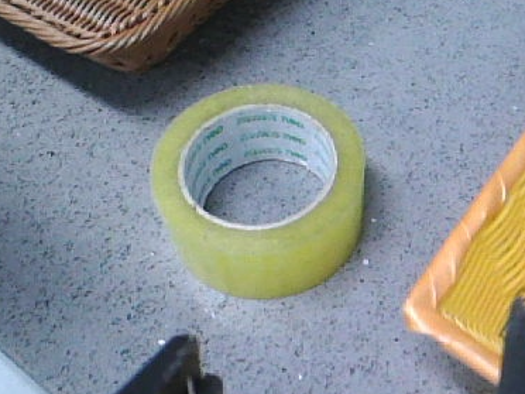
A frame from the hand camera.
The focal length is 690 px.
Before I do anything, I need to know how wide the tape at pixel (263, 122) is. A rough figure will do. -> ~106 millimetres
How far back from the lens is the tape at pixel (263, 122)? A rough figure will do. -> ~391 millimetres
